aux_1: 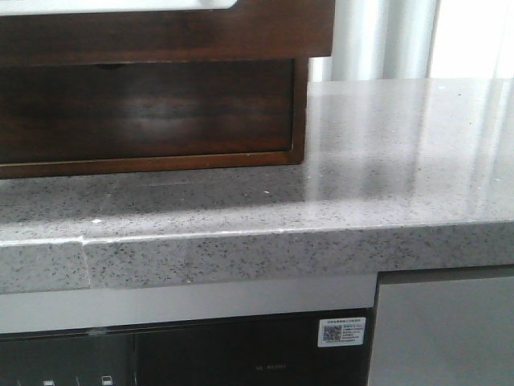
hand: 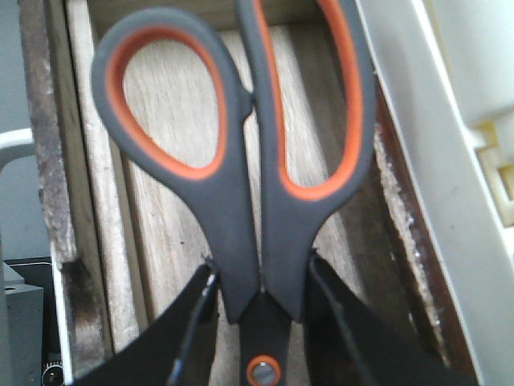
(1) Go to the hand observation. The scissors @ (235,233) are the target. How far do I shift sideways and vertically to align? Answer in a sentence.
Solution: Lining up the fingers on the scissors @ (235,233) means moving them 0.7 centimetres left and 2.4 centimetres up.
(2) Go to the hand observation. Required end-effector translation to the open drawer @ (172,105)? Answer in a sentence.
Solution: The arm brings its fingertips to the open drawer @ (172,105) by translating the gripper 4.7 centimetres left, 3.5 centimetres up and 12.1 centimetres forward.
